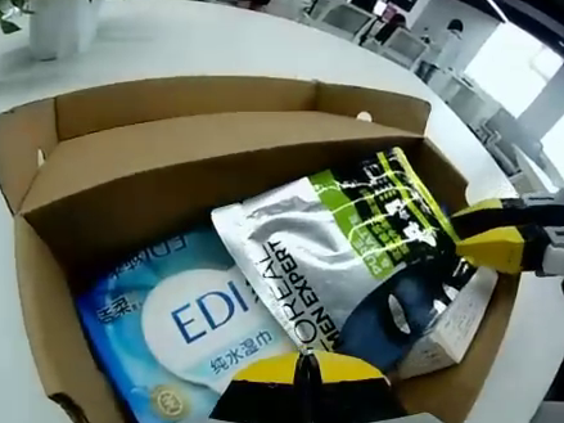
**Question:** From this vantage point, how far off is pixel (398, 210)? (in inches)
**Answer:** 6.7 in.

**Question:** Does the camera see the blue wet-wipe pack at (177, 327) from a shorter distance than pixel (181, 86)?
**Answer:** Yes.

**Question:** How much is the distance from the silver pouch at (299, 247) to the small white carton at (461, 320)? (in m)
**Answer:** 0.111 m.

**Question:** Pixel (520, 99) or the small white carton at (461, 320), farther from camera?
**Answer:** Pixel (520, 99).

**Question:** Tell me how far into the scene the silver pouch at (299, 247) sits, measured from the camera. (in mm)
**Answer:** 140 mm.

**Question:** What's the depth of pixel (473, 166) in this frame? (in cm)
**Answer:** 52.0 cm.

